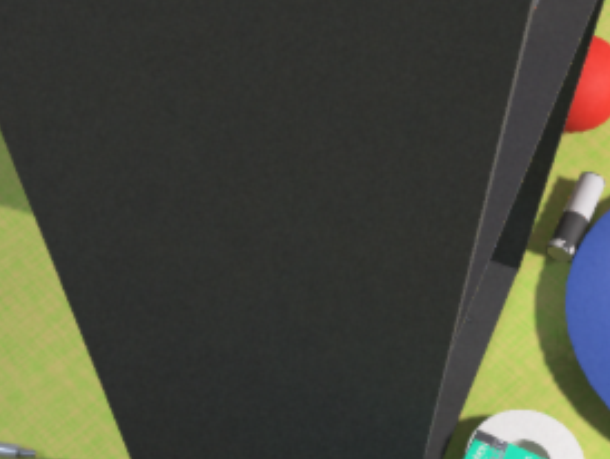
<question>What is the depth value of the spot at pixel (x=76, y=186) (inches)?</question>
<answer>17</answer>
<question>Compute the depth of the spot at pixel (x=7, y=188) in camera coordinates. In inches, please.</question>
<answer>33</answer>
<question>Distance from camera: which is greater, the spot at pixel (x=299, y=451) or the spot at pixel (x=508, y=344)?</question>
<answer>spot at pixel (x=508, y=344)</answer>
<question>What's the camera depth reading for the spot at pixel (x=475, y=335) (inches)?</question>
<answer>31</answer>
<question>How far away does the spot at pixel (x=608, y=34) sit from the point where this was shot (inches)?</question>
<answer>36</answer>
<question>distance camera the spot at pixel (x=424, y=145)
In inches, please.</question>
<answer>13</answer>
